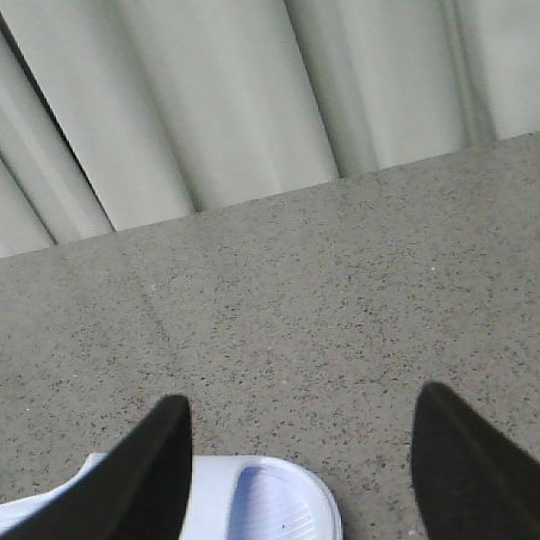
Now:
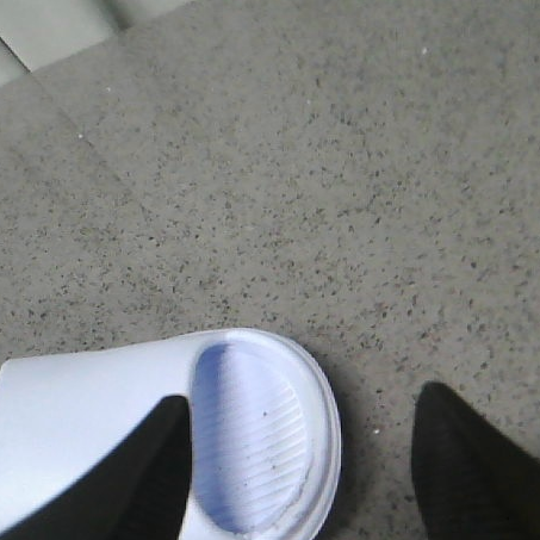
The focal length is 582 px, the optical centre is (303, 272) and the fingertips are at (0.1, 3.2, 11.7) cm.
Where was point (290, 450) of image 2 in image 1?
out of view
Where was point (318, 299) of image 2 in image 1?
[333, 446]
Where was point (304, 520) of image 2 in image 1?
out of view
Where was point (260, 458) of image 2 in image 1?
out of view
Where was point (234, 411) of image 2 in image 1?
[259, 523]
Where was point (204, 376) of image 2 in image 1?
[240, 491]
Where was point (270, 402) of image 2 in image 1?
[288, 517]
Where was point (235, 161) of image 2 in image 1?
[278, 328]
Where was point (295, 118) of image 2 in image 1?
[329, 302]
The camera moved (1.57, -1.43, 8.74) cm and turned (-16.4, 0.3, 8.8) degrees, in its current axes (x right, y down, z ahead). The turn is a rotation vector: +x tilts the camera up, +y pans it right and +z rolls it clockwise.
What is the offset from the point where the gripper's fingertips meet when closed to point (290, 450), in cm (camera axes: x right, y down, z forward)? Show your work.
In image 1: out of view, so can't triangulate
Depth by eye ≈ 20.3 cm
Right of the camera = (x - centre x) · depth / focal length = (290 - 303) · 20.3 / 582 = -0.5 cm
Down from the camera = (y - centre y) · depth / focal length = (450 - 272) · 20.3 / 582 = 6.2 cm
From the fingertips = (right, down, depth) - fingertips = (-0.5, 6.2, 20.3) - (0.1, 3.2, 11.7) = (-0.6, 3.0, 8.6) cm
Is that point where the fingertips would close? no
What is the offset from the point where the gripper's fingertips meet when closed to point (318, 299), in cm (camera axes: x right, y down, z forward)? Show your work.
In image 1: (333, 446)
Lens distortion: small
Corrected for the turn = (333, 446) rotated by (16.4, -0.3, -8.8) degrees = (341, 269)
Shift in y = 269 - 299 = -30 px
Pixels from centre = 269 - 272 = -3 px
Depth = (focal length · move down - pixels from centre · move ahead) / shift = (582 · (-1.43) - (-3) · 8.74) / (-30) = (-832.26 - (-26.22)) / (-30) = -806.04 / (-30) = 26.9 cm
Right of the camera = (x - centre x) · depth / focal length = (318 - 303) · 26.9 / 582 = 0.7 cm
Down from the camera = (y - centre y) · depth / focal length = (299 - 272) · 26.9 / 582 = 1.2 cm
From the fingertips = (right, down, depth) - fingertips = (0.7, 1.2, 26.9) - (0.1, 3.2, 11.7) = (0.6, -2.0, 15.2) cm
Is that point where the fingertips would close? no
